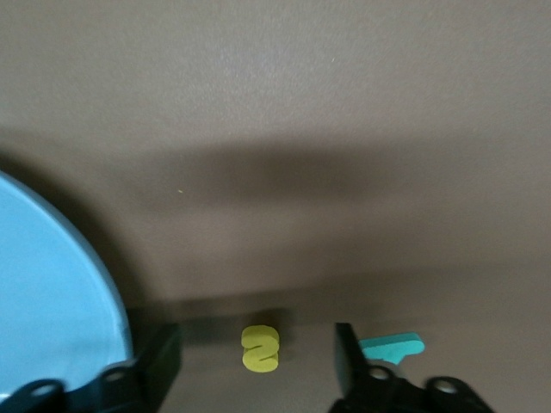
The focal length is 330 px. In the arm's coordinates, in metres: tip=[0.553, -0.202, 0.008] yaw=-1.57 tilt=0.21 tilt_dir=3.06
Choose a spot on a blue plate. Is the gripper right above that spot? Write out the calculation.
Blue plate: pixel (64, 323)
Going straight down, the gripper lands at: (259, 318)
Error right in the picture ≈ -0.101 m
Error up in the picture ≈ 0.003 m
Picture right, in the arm's axes = (cos(yaw), sin(yaw)) = (cos(-1.57), sin(-1.57)) = (0.001, -1.000)
Picture up, in the arm's axes = (-sin(yaw), cos(yaw)) = (1.000, 0.001)
Move = error right * picture right + error up * picture up = -0.101 * (0.001, -1.000) + 0.003 * (1.000, 0.001) = (0.003, 0.101) m
Target = tip + move = (0.553, -0.202) + (0.003, 0.101) = (0.556, -0.101) m
Distance to move = sqrt(0.003^2 + 0.101^2) = 0.101 m
Lined up (within 0.02 m)? 0.101 >= 0.02, so no
